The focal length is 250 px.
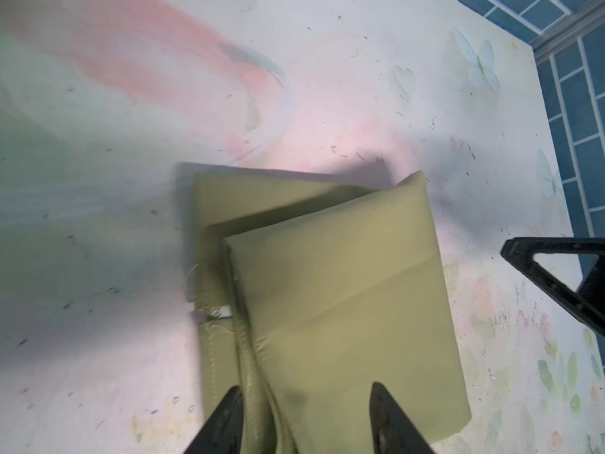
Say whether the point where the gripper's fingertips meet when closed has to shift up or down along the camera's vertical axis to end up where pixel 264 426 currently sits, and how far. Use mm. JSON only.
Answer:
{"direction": "down", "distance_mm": 62}

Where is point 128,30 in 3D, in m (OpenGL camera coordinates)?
(-0.111, 0.118, -0.171)

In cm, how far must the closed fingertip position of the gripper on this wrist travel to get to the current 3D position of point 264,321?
5.8

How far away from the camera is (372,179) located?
0.804ft

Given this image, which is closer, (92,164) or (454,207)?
(92,164)

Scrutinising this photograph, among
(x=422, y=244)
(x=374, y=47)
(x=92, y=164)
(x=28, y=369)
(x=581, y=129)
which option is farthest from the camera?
(x=581, y=129)

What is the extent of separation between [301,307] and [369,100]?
0.21 m

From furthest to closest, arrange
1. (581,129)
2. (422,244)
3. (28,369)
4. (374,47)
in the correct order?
(581,129), (374,47), (422,244), (28,369)

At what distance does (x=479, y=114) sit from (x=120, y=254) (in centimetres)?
44.4

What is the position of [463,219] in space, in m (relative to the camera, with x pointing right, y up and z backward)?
(0.194, 0.008, -0.302)

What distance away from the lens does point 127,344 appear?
0.471 ft

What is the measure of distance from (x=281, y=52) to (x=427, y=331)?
24.6 centimetres

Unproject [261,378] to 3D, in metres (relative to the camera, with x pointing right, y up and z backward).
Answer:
(-0.025, -0.087, -0.152)

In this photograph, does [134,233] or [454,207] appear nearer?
[134,233]

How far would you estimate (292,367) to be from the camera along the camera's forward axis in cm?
15.0

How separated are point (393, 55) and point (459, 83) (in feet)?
0.41

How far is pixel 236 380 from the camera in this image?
0.16m

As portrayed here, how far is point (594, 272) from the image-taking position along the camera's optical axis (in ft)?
0.61

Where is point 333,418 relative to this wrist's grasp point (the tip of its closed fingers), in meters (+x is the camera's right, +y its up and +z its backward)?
(0.018, -0.060, -0.064)

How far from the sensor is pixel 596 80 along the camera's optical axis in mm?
458

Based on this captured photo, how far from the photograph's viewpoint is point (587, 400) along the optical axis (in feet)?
1.24

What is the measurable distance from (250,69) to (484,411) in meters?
0.39

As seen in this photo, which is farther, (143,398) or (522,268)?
(522,268)

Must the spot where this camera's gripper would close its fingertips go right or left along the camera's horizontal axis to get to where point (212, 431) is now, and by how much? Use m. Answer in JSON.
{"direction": "left", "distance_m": 0.027}

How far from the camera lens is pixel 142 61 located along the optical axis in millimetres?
171

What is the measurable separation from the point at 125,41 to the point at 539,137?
1.949 feet

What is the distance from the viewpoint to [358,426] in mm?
163
